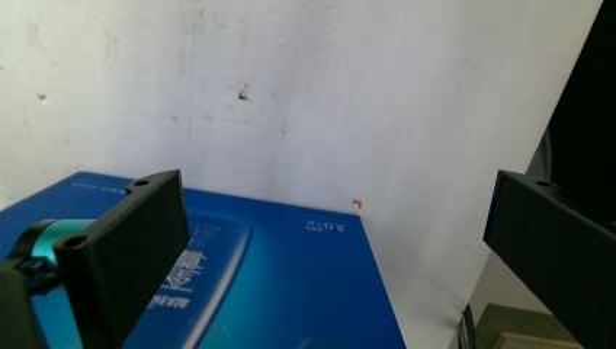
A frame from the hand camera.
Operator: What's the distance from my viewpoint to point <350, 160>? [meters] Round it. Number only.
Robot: 0.27
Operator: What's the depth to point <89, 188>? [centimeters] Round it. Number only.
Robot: 24
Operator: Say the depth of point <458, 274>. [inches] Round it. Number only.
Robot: 13
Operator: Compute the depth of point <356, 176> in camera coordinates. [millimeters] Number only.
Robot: 278
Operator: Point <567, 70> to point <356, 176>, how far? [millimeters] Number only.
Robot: 190
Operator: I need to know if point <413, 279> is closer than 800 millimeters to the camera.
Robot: Yes.
